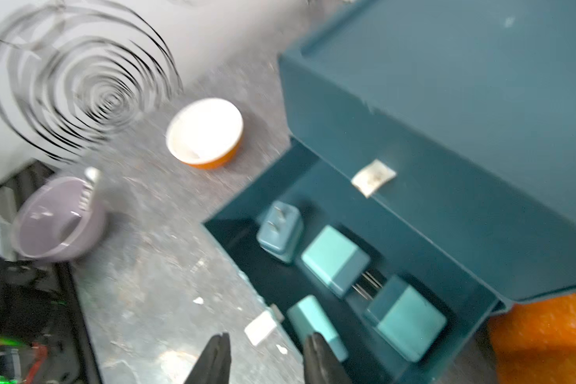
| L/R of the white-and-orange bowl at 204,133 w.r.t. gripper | Left. |
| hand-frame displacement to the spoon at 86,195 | Left: 222 millimeters, then down: 56 millimeters, then forward: 224 millimeters. |
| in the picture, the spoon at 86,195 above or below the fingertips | Above. |
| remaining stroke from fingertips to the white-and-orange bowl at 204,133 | 376 millimeters. |
